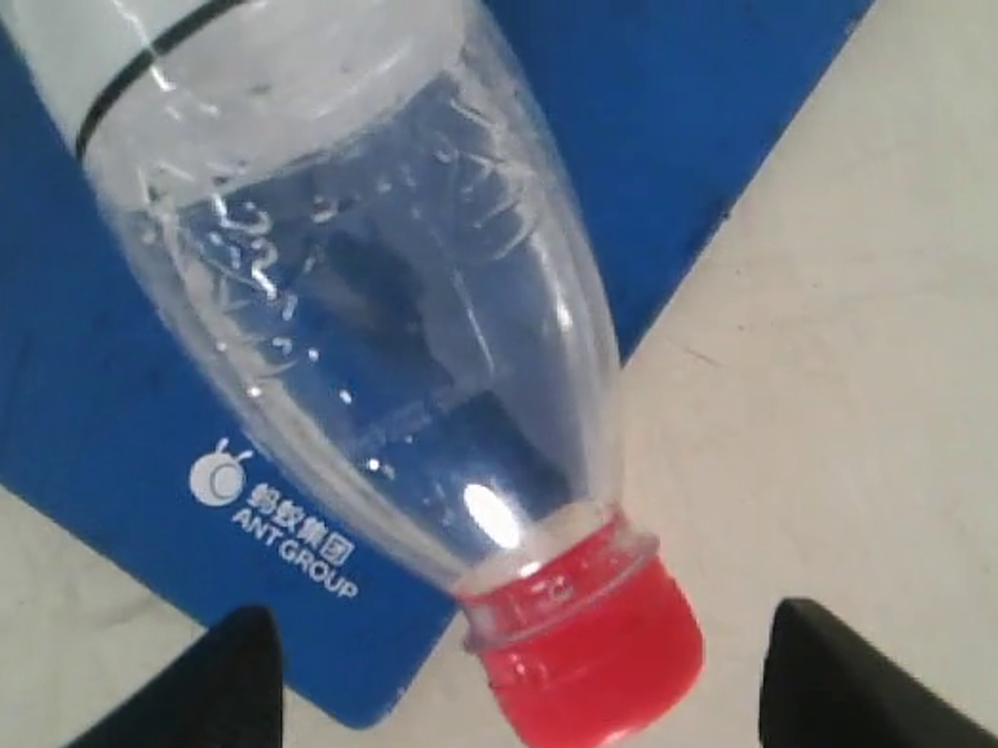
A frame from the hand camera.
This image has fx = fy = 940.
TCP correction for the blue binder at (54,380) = left by 9 cm, up by 2 cm
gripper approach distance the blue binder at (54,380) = 6 cm
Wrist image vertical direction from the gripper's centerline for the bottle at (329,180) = up
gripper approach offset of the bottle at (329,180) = 3 cm
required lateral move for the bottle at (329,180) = left
